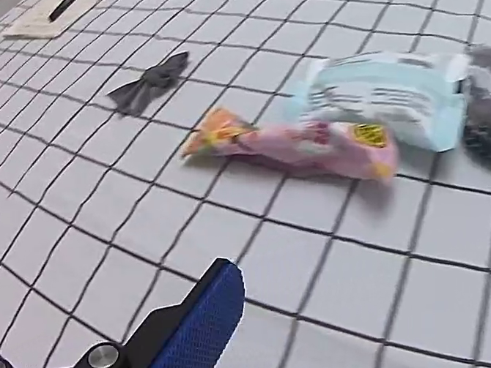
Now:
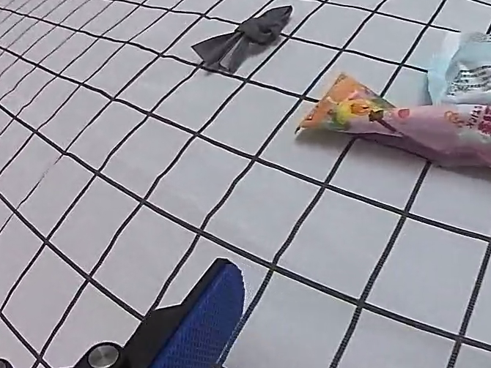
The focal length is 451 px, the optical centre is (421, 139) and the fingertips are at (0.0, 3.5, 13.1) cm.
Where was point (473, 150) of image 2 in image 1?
[314, 160]
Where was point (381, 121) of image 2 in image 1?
[238, 142]
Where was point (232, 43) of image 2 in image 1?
[138, 89]
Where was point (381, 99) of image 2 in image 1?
[251, 125]
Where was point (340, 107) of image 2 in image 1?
[211, 135]
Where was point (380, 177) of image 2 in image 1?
[246, 190]
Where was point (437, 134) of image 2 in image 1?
[280, 149]
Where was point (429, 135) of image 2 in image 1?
[276, 151]
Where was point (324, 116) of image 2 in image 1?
[200, 143]
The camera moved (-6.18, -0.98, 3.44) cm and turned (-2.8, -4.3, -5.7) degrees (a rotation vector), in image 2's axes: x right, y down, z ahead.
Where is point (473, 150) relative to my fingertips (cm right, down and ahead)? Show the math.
Match in image 1: (314, 160)
Lens distortion: small
Corrected for the turn = (314, 160) rotated by (2.8, 4.3, 5.7) degrees = (349, 129)
Shift in x = 349 - 473 = -124 px
Pixels from centre = 349 - 421 = -72 px
Depth = (focal length * move right - pixels from centre * move ahead) / shift = (451 * (-6.18) - (-72) * 3.44) / (-124) = (-2787.18 - (-247.68)) / (-124) = -2539.5 / (-124) = 20.5 cm
Right of the camera = (x - centre x) * depth / focal length = (473 - 421) * 20.5 / 451 = 2.4 cm
Down from the camera = (y - centre y) * depth / focal length = (150 - 139) * 20.5 / 451 = 0.5 cm
Offset = (right, down, depth) - fingertips = (2.4, 0.5, 20.5) - (0.0, 3.5, 13.1) = (2.4, -3.0, 7.4) cm
Would closing now pinch that exact spot? no
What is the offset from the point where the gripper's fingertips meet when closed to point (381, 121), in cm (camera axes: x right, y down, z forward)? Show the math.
Match in image 1: (238, 142)
Lens distortion: too large to triangulate
Depth ≈ 19.8 cm
Right of the camera = (x - centre x) * depth / focal length = (381 - 421) * 19.8 / 451 = -1.8 cm
Down from the camera = (y - centre y) * depth / focal length = (121 - 139) * 19.8 / 451 = -0.8 cm
Offset = (right, down, depth) - fingertips = (-1.8, -0.8, 19.8) - (0.0, 3.5, 13.1) = (-1.8, -4.3, 6.7) cm
Would closing now pinch that exact spot? no
